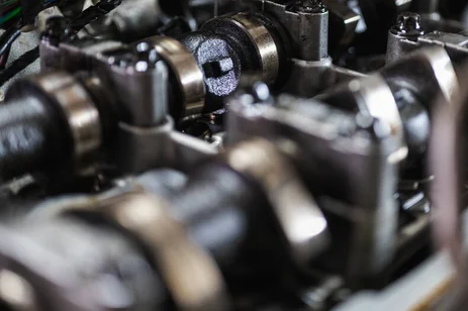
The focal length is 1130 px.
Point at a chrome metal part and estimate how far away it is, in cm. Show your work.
Pixel: (182, 73)
Opposite edges: (164, 36), (201, 110)
Size in the image = √((201 - 164)² + (110 - 36)²) = 83 px
Physical size ≈ 3.7 cm
Distance = focal length · physical size / size in the image = 1130 · 3.7 / 83 = 50.4 cm
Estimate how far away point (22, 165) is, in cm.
44.9
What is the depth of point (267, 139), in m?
0.426
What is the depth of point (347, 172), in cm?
41.0
